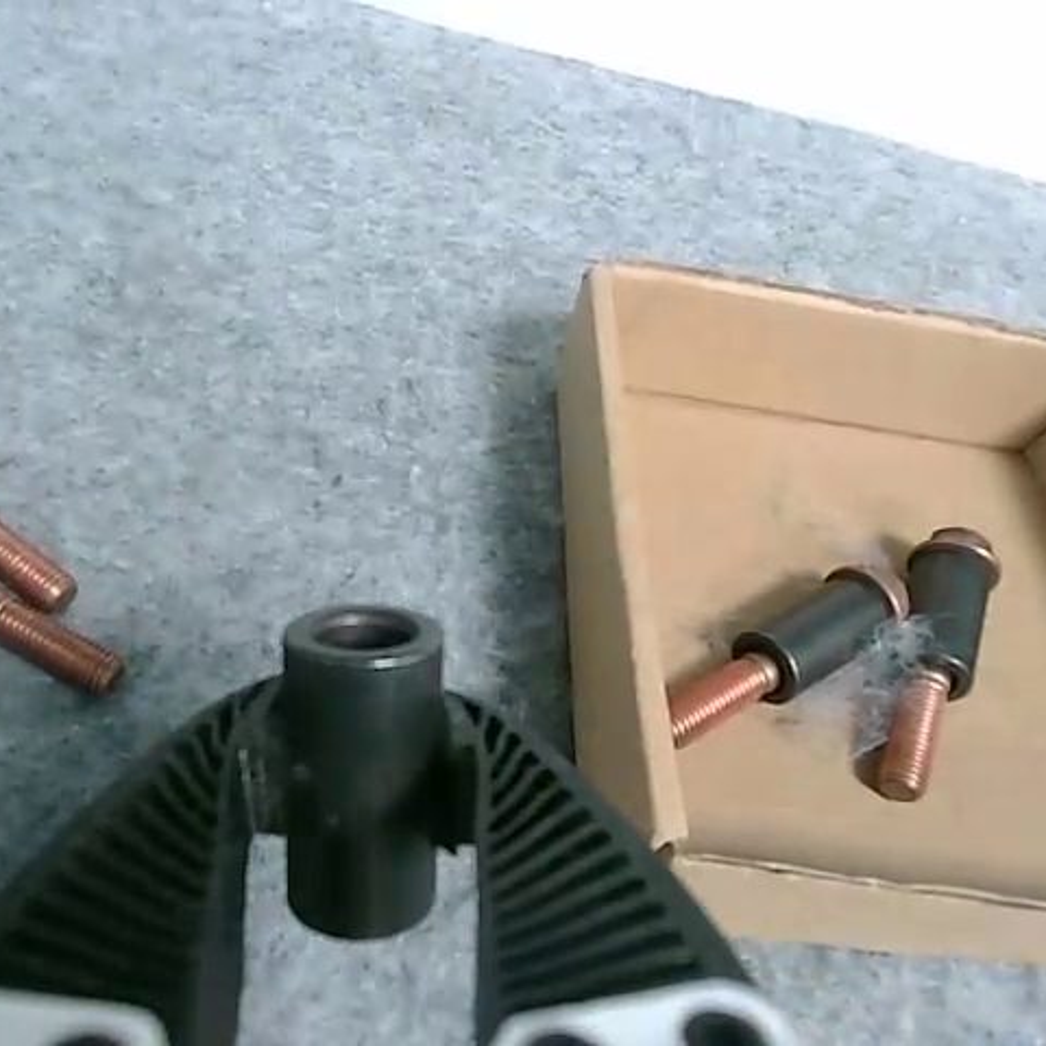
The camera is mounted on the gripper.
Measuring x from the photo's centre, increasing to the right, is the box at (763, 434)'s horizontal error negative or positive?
positive
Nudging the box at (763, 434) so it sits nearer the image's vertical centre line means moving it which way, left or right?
left
